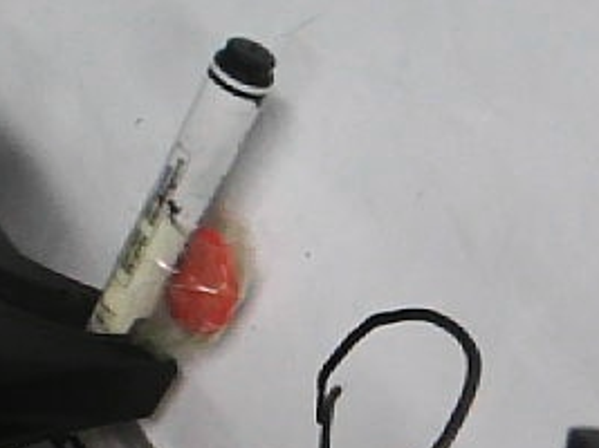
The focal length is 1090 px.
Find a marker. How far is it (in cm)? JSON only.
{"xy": [223, 110], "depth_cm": 25.6}
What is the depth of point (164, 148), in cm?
31.3
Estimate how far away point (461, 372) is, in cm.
25.0
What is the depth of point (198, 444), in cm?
30.7
